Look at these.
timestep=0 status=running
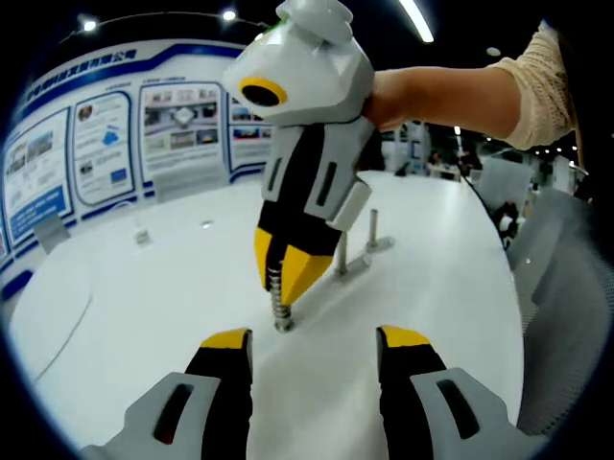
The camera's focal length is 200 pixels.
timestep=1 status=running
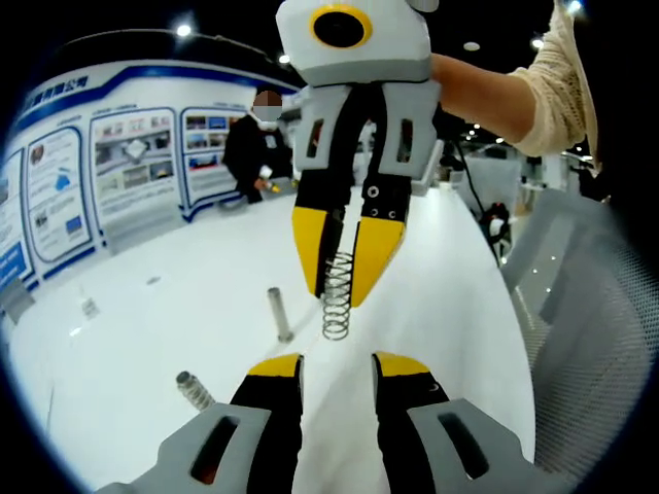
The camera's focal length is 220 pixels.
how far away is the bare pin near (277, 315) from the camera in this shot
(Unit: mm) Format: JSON {"estimate_mm": 185}
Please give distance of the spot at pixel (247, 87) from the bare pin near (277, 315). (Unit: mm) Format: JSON {"estimate_mm": 3062}
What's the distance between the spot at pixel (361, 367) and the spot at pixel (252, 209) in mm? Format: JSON {"estimate_mm": 1026}
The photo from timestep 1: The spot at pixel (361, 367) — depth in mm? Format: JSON {"estimate_mm": 163}
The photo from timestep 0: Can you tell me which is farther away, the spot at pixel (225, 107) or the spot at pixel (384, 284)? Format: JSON {"estimate": "spot at pixel (225, 107)"}
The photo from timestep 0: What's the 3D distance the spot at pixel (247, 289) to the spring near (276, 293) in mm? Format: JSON {"estimate_mm": 86}
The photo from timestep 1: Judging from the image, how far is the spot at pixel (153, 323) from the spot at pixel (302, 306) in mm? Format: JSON {"estimate_mm": 215}
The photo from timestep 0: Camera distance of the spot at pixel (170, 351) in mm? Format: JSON {"estimate_mm": 125}
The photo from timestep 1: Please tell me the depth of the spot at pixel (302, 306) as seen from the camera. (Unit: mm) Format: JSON {"estimate_mm": 254}
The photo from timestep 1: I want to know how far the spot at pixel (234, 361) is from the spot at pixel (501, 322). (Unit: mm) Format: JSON {"estimate_mm": 276}
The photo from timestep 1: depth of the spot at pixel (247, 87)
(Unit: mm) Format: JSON {"estimate_mm": 2072}
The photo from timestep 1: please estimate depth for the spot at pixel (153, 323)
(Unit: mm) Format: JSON {"estimate_mm": 213}
